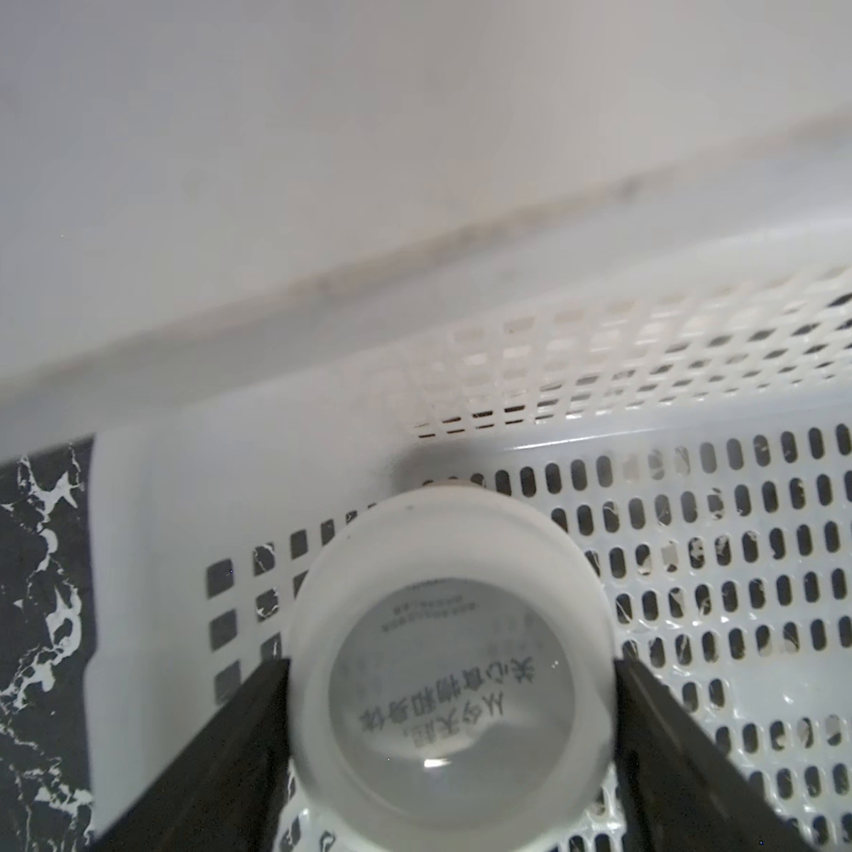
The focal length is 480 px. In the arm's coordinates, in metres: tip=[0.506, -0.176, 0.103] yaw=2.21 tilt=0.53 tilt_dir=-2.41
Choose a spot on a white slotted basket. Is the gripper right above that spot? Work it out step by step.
White slotted basket: at (826, 421)
Going straight down, the gripper lands at: (455, 685)
Gap right in the picture ≈ 0.129 m
Gap up in the picture ≈ 0.053 m
Picture right, in the arm's axes = (cos(yaw), sin(yaw)) = (cos(2.21), sin(2.21)) = (-0.597, 0.803)
Picture up, in the arm's axes = (-sin(yaw), cos(yaw)) = (-0.803, -0.597)
Move = gap right × picture right + gap up × picture up = 0.129 × (-0.597, 0.803) + 0.053 × (-0.803, -0.597) = (-0.120, 0.072) m
Target = tip + move = (0.506, -0.176) + (-0.120, 0.072) = (0.386, -0.104) m
Length of the move = √((-0.120)² + 0.072²) = 0.140 m
Lined up (within 0.02 m)? 0.140 ≥ 0.02, so no
